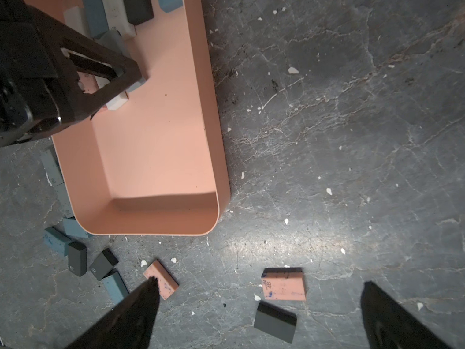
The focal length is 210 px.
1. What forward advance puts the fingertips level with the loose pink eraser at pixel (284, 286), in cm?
8.1 cm.
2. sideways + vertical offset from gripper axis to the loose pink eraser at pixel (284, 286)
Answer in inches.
Right 0.8 in / down 4.2 in.
